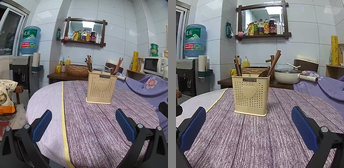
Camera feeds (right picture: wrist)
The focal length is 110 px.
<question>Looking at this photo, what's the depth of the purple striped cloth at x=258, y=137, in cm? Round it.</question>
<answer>I'd estimate 28 cm.</answer>
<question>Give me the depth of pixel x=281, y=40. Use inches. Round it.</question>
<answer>It's 52 in away.</answer>
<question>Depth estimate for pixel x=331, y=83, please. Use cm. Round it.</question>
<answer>The depth is 75 cm.</answer>
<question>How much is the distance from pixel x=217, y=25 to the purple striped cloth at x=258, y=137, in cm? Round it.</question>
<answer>Looks like 125 cm.</answer>
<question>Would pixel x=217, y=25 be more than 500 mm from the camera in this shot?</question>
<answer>yes</answer>
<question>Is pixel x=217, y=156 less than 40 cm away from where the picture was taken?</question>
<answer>yes</answer>
